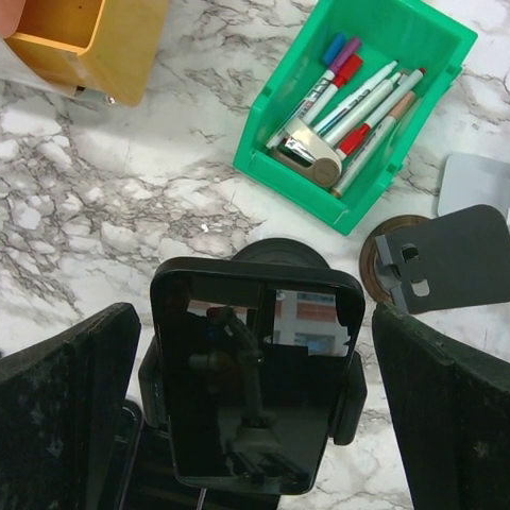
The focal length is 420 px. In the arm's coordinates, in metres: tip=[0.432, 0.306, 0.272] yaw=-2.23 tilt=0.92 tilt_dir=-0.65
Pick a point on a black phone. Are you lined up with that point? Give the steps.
Black phone: pixel (252, 347)
Where the gripper would land if lowered straight down: (252, 312)
Offset right in the image ≈ -0.001 m
Offset up in the image ≈ -0.012 m
Image right, in the arm's axes = (cos(yaw), sin(yaw)) = (cos(-2.23), sin(-2.23)) = (-0.612, -0.790)
Image up, in the arm's axes = (-sin(yaw), cos(yaw)) = (0.790, -0.612)
Move = offset right × image right + offset up × image up = -0.001 × (-0.612, -0.790) + (-0.012) × (0.790, -0.612) = (-0.009, 0.008) m
Target = tip + move = (0.432, 0.306) + (-0.009, 0.008) = (0.423, 0.314) m
Length of the move = √((-0.009)² + 0.008²) = 0.012 m
Lined up (within 0.02 m)? 0.012 < 0.02, so yes
